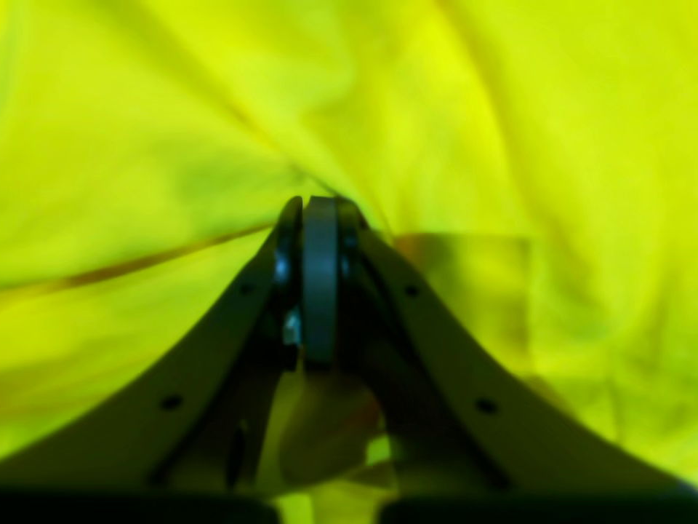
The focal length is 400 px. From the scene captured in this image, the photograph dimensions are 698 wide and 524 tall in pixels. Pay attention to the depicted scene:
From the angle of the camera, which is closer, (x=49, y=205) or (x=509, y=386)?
(x=509, y=386)

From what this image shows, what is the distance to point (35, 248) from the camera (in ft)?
0.389

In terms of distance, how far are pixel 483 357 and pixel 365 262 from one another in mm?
35

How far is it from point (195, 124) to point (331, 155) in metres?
0.041

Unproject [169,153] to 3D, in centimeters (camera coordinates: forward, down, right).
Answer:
(11.6, -3.2, -5.4)

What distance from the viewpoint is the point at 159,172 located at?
0.117 meters

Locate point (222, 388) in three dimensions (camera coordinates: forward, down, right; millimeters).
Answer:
(60, 20, -20)

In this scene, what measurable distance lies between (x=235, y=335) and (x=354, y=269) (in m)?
0.032

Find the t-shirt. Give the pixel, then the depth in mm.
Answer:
(78, 181), 117 mm

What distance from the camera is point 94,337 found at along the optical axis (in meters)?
0.120

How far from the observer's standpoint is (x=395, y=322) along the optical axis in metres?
0.077

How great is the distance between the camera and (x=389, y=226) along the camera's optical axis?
0.385 feet

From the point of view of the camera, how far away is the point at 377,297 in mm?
85

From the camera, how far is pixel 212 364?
0.064m

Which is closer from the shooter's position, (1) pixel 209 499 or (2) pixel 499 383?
(1) pixel 209 499

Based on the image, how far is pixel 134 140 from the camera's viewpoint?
0.379 ft

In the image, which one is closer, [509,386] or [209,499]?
[209,499]
